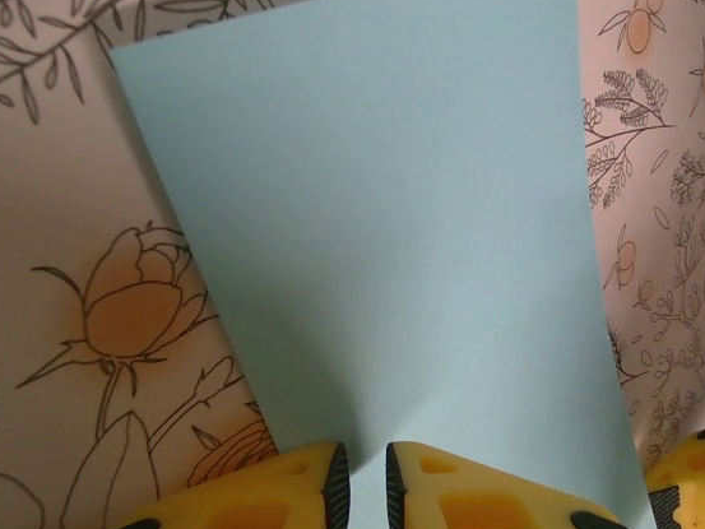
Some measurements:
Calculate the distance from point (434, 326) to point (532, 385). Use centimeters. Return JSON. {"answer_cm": 4}
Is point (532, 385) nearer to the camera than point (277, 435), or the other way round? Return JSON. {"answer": "point (277, 435)"}
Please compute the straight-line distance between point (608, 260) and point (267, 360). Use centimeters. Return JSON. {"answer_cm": 11}
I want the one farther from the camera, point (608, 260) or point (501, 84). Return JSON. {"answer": "point (608, 260)"}
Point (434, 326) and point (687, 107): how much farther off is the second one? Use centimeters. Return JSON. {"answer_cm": 5}
